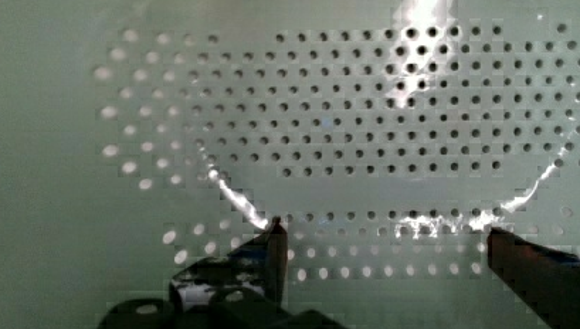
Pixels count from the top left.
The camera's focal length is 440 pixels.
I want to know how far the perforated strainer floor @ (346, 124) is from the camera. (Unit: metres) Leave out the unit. 0.179
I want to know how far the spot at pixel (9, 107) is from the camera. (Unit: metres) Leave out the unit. 0.184
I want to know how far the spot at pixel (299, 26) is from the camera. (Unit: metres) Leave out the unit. 0.179
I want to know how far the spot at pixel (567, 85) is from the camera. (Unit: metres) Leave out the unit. 0.176
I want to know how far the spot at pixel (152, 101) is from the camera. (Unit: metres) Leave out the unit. 0.182
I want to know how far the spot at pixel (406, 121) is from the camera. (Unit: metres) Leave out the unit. 0.178
